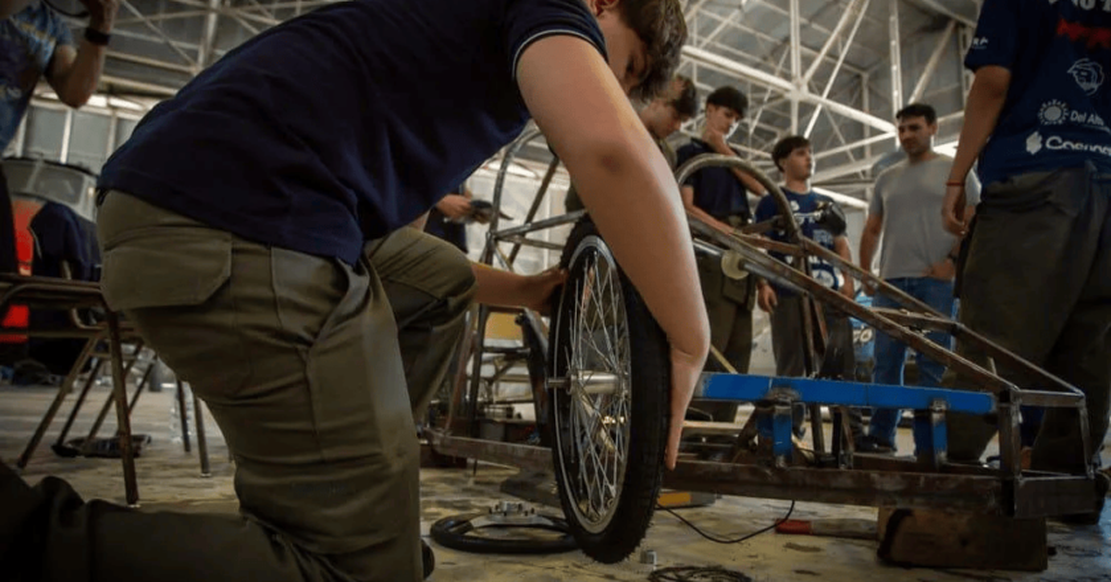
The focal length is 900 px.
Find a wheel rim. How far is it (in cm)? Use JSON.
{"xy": [593, 388], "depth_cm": 139.5}
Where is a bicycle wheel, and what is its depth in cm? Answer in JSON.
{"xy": [606, 401], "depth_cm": 142.3}
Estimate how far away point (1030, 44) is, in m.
1.934
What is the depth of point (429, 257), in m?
1.328
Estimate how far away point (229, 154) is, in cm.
91.8
